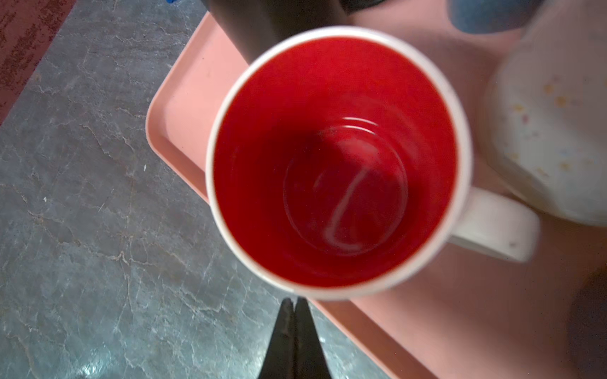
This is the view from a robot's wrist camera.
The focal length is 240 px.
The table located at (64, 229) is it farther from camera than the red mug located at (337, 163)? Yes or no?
Yes.
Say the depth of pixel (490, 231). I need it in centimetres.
Roughly 8.5 centimetres from the viewpoint.
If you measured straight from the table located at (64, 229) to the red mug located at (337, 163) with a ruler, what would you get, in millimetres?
I get 272 millimetres.
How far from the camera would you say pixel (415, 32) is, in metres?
0.157 metres.
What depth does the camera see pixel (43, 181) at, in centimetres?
Somewhere near 24.3 centimetres.
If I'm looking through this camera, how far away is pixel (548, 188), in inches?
It's about 3.7 inches away.
